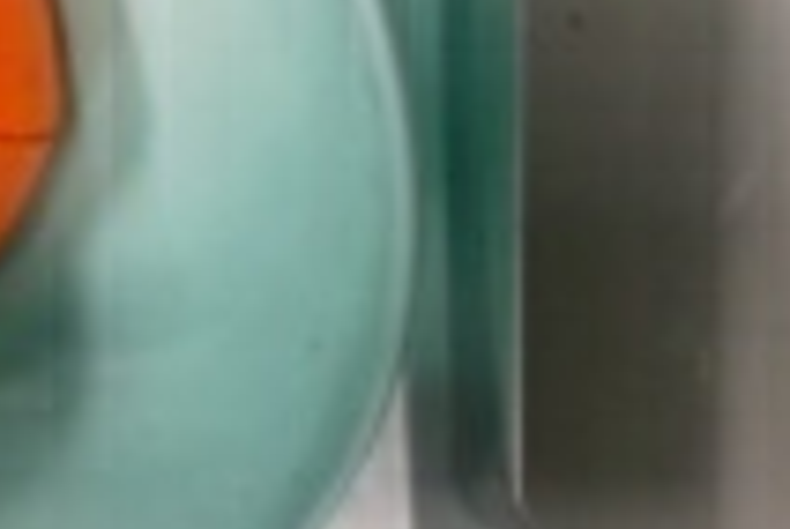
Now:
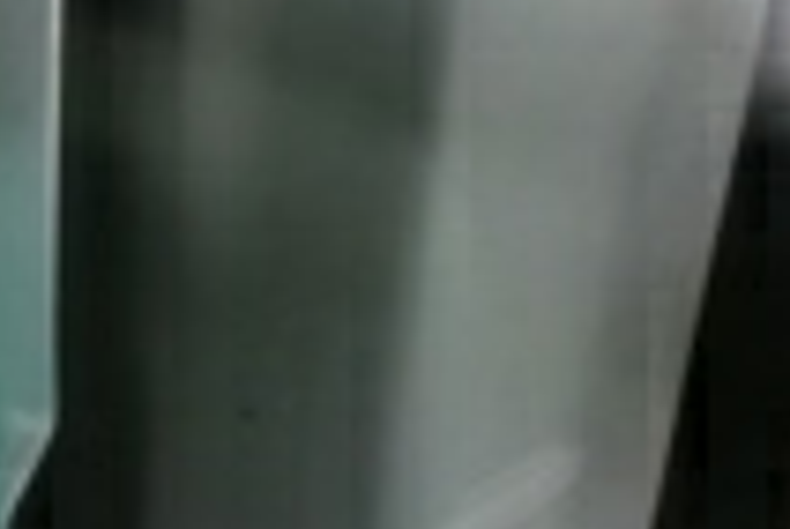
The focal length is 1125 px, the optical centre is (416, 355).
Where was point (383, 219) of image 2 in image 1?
out of view
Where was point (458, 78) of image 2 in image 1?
out of view
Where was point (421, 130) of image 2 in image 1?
out of view
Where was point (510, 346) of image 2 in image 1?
out of view
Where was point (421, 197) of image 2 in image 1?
out of view
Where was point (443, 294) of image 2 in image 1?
out of view
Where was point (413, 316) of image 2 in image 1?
out of view
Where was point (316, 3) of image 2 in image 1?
out of view
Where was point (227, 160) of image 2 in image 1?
out of view
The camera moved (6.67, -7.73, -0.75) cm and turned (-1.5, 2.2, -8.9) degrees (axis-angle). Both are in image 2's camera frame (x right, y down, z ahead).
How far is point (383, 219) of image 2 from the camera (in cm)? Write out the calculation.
Same point in image 1: out of view, so can't triangulate
Depth ≈ 19.9 cm
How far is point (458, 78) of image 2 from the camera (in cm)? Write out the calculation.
Same point in image 1: out of view, so can't triangulate
Depth ≈ 18.7 cm
